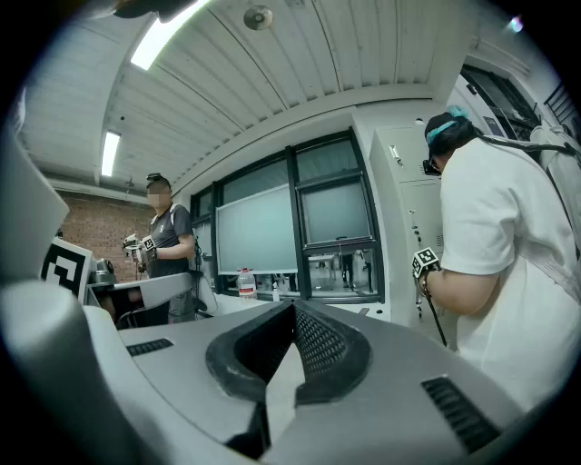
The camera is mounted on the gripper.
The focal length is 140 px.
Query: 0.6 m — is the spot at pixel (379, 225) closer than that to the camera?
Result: No.
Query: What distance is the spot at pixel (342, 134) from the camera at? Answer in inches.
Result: ~62.2 in.
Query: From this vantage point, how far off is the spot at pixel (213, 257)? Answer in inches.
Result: ~88.4 in.
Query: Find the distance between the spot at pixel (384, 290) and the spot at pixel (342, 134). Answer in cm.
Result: ~201.4 cm.
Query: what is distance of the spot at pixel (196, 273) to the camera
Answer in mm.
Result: ~943 mm.
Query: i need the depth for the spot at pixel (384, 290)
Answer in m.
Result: ~1.255 m.
